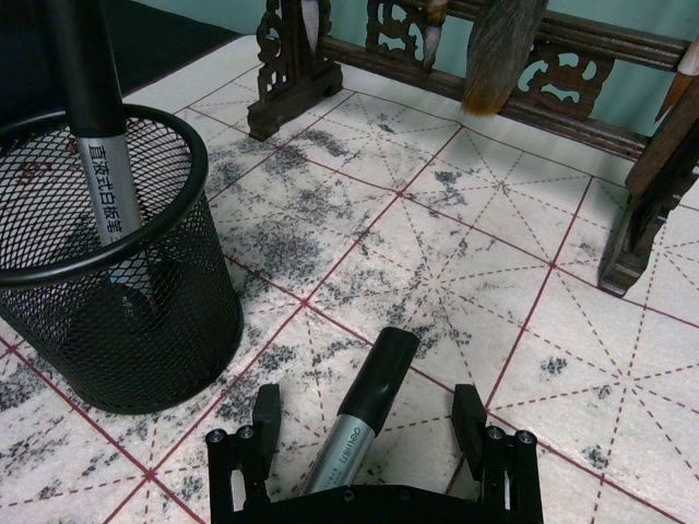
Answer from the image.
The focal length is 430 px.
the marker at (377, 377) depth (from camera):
0.181 m
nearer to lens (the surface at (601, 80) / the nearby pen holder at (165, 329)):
the nearby pen holder at (165, 329)
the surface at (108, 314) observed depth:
0.141 m
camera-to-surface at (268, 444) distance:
0.147 m
